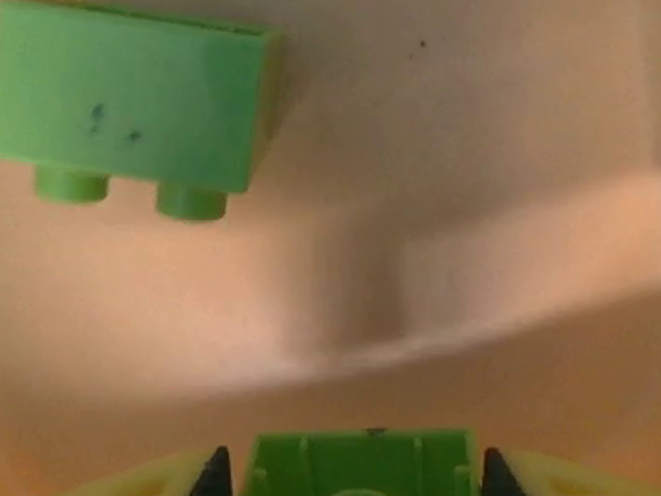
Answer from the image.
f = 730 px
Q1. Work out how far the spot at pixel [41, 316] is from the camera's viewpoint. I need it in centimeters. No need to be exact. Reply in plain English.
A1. About 13 centimeters.

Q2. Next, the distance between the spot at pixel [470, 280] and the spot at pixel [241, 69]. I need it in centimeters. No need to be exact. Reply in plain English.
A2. Around 6 centimeters, point to point.

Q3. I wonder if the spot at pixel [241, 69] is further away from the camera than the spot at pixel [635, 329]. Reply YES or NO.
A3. NO

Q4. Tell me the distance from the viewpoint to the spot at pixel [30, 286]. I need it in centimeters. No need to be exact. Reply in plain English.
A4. That's 13 centimeters.

